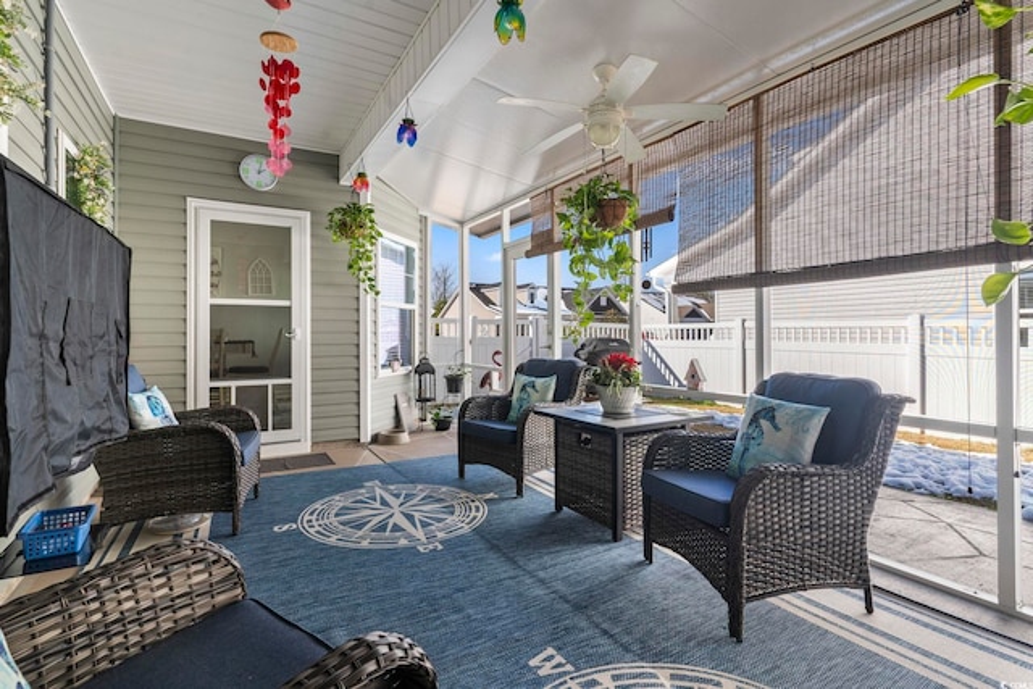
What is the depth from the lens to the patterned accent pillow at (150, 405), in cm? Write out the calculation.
Edge pixels: (129, 419), (174, 412)
Real size parallel to the image plane ≈ 26.2 cm
Apparent size = √((174 - 129)² + (419 - 412)²) = 46 px
Focal length ≈ 540 px
Depth = focal length × real size / apparent size = 540 × 26.2 / 46 = 307.6 cm
